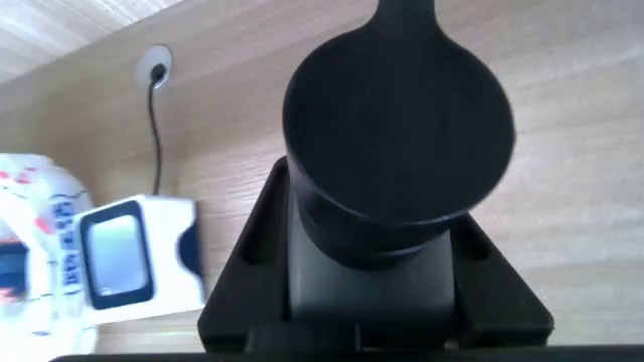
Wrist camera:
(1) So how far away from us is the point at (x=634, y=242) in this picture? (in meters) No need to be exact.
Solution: 0.21 meters
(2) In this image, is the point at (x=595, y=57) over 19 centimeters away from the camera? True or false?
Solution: true
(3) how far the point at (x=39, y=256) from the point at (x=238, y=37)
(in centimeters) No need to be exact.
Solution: 31 centimeters
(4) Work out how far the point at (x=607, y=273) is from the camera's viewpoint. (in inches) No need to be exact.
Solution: 8 inches
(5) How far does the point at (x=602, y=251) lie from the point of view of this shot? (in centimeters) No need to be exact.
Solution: 21 centimeters
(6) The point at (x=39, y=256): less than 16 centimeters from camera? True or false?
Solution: false
